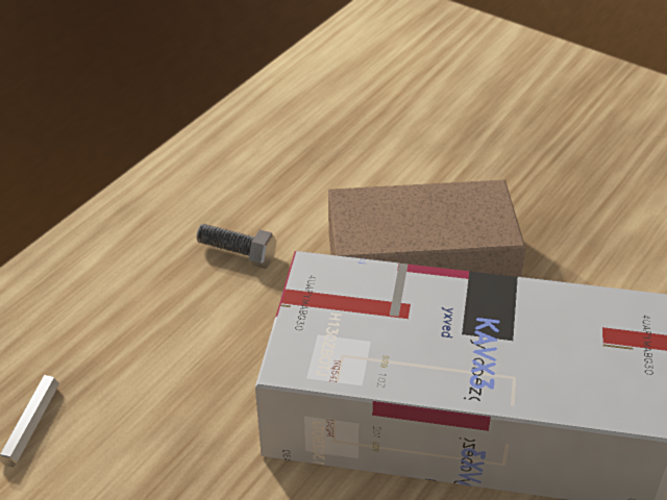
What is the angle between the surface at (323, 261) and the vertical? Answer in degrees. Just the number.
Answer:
90
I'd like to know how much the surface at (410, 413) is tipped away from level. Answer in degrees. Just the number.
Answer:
89
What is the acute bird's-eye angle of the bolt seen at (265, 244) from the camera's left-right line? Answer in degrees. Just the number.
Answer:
21
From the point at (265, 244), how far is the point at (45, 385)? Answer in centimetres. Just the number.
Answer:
9
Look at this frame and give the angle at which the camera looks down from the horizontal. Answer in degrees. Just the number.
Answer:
44
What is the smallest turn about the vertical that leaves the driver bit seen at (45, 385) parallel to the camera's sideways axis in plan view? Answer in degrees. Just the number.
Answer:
77
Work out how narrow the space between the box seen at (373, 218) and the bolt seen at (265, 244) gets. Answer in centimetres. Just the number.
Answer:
2
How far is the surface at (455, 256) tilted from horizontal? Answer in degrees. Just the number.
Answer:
88
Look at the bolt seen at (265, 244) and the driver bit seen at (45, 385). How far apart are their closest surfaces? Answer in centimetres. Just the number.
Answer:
8
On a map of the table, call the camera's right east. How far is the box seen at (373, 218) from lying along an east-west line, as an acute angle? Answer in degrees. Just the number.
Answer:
4
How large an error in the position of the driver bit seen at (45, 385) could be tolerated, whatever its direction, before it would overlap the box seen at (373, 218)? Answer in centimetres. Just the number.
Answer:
10
